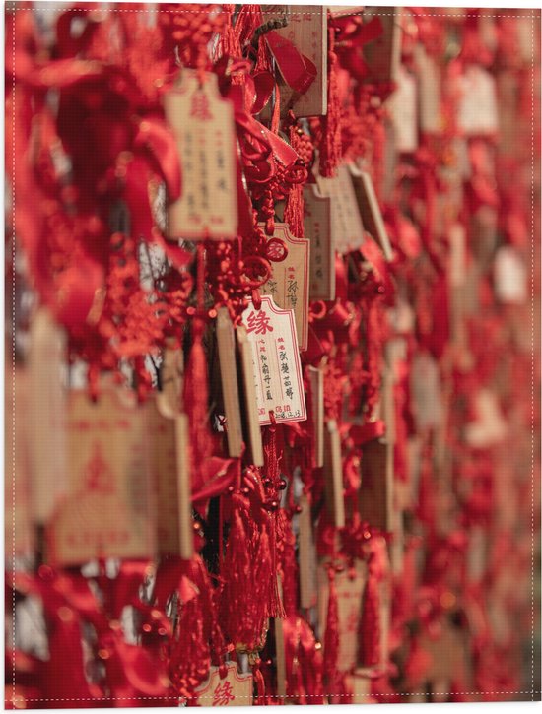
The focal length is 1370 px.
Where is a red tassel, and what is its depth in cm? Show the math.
Location: (248, 579)
Opposite edges: (246, 498), (248, 650)
Span in pixels = √((248 - 246)² + (650 - 498)²) = 152 px
Physical span ≈ 9.4 cm
Distance = focal length · physical span / span in pixels = 1370 · 9.4 / 152 = 84.7 cm
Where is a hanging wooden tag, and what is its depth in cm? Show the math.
Location: (46, 416)
Opposite edges: (44, 307), (46, 522)
Span in pixels = √((46 - 44)² + (522 - 307)²) = 215 px
Physical span ≈ 12.3 cm
Distance = focal length · physical span / span in pixels = 1370 · 12.3 / 215 = 78.4 cm
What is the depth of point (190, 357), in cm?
81.7
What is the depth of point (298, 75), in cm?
90.6
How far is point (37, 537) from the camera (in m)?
0.777
